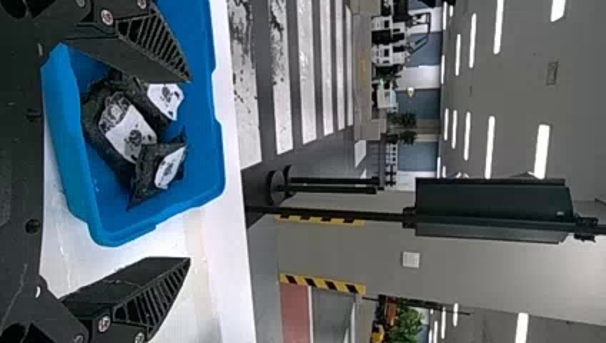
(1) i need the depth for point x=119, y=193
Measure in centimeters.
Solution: ~40 centimeters
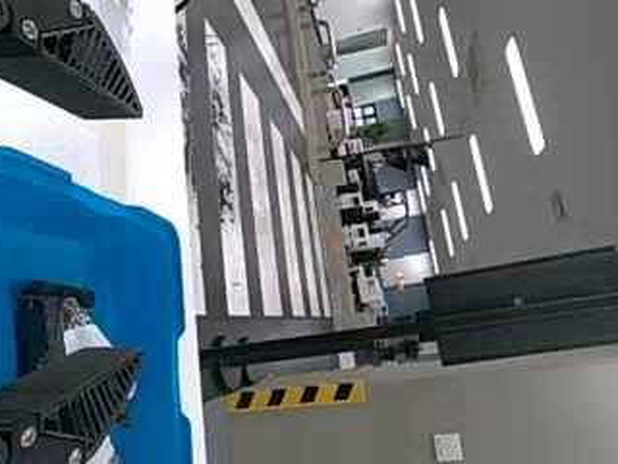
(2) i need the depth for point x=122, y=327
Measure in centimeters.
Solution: ~43 centimeters
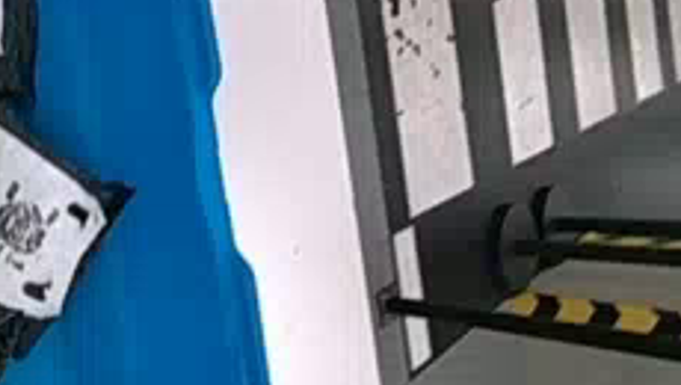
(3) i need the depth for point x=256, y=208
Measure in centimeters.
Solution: ~41 centimeters
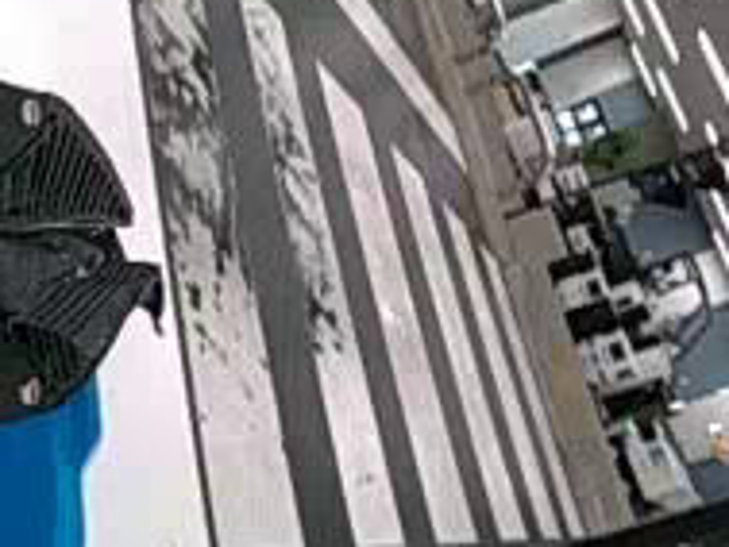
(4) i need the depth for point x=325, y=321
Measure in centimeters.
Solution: ~287 centimeters
